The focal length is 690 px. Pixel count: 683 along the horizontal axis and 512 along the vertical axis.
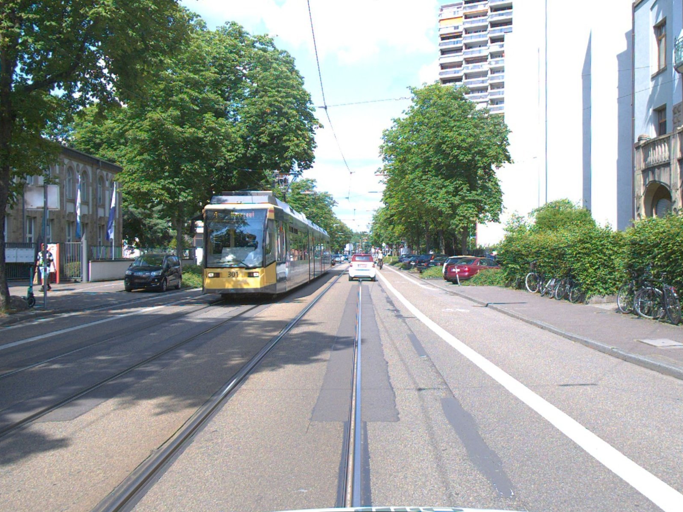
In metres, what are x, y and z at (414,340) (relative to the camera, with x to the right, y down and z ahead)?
(1.31, 1.45, 12.37)

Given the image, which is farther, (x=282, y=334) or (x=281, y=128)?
(x=281, y=128)

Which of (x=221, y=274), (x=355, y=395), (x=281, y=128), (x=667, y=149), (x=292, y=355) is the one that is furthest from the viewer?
(x=281, y=128)

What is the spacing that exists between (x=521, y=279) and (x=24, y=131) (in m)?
18.7

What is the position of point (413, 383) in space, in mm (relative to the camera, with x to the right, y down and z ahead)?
(866, 1452, 8215)

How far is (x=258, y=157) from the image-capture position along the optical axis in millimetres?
43607

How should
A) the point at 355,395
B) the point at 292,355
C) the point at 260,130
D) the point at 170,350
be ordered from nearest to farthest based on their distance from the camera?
the point at 355,395
the point at 292,355
the point at 170,350
the point at 260,130

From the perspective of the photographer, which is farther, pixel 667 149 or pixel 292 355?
pixel 667 149

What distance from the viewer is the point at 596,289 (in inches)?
777

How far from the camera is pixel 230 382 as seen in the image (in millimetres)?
8409

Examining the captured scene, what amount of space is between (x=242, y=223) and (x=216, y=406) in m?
14.9

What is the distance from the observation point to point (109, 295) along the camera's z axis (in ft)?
95.6

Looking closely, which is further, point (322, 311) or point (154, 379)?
point (322, 311)

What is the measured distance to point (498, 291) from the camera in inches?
1094

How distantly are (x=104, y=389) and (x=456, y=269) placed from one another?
29663 mm

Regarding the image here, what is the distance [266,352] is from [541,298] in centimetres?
1396

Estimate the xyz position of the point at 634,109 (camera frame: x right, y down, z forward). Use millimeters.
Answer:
(13396, -6384, 30966)

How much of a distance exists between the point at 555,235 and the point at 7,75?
16848mm

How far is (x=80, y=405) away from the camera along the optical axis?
24.0 feet

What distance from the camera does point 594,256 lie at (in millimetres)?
19594

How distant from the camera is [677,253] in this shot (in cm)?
1369

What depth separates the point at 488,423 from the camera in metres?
6.25

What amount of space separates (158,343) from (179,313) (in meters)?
6.59
